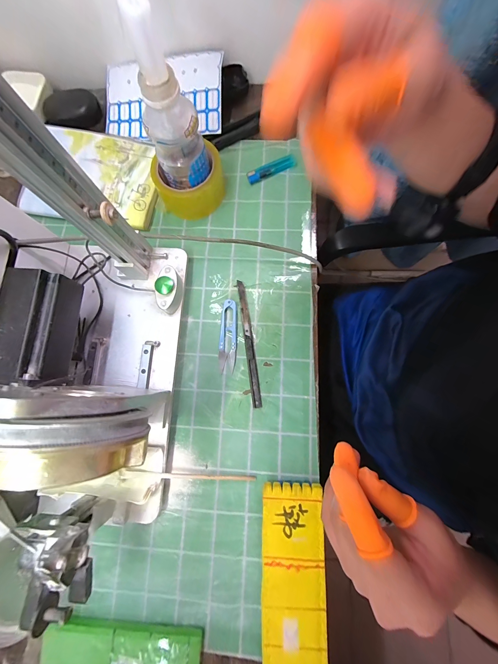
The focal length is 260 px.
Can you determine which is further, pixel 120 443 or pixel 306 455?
pixel 306 455

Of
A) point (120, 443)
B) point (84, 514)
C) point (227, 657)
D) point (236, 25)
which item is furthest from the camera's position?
point (236, 25)

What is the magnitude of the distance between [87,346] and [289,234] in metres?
0.32

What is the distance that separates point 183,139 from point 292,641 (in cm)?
55.8

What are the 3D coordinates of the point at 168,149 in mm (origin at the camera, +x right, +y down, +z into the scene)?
(-96, -217, 305)

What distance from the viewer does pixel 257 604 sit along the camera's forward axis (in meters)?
0.30

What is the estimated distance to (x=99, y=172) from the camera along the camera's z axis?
0.40 metres

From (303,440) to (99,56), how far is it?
0.67 meters

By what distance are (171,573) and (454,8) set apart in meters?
0.74

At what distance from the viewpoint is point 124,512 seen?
0.30 m

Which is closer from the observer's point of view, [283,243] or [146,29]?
[146,29]

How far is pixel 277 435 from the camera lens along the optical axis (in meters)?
0.33

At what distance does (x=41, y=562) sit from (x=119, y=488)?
0.360 ft

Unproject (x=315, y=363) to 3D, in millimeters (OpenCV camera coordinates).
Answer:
(90, 42, 348)

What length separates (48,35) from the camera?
1.280 feet

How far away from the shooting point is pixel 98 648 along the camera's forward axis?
0.29 meters

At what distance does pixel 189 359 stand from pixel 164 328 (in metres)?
0.05

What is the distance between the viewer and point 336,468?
0.603 ft

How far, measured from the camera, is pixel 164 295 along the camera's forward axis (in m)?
0.33

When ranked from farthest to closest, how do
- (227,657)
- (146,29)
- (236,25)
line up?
(236,25) > (227,657) > (146,29)

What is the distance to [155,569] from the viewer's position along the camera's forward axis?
12.01 inches

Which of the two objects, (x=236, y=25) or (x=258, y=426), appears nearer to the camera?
(x=258, y=426)

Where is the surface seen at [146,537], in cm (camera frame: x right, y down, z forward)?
(-12.6, 25.4, 31.7)
